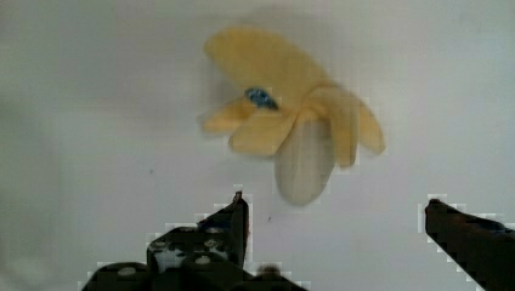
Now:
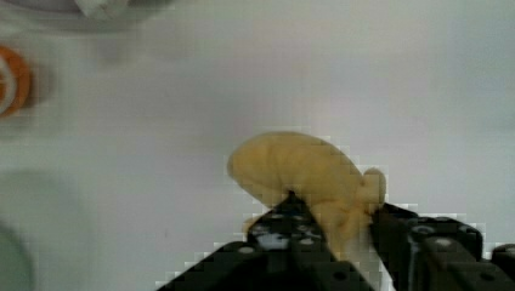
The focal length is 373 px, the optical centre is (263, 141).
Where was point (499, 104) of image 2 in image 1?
out of view
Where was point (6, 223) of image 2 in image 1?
out of view
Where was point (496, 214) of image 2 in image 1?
out of view
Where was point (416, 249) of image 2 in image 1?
on the gripper
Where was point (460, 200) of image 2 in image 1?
out of view
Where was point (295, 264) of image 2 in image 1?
on the gripper
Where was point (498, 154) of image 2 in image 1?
out of view
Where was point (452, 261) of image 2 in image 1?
on the gripper
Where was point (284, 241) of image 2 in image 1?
on the gripper
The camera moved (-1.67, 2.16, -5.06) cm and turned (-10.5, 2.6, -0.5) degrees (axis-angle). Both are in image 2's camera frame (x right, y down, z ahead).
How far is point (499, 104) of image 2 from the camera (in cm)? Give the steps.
Same point in image 1: out of view, so can't triangulate
Depth by eye ≈ 28.9 cm
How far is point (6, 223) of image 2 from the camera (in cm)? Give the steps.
Same point in image 1: out of view, so can't triangulate
Depth by eye ≈ 30.0 cm
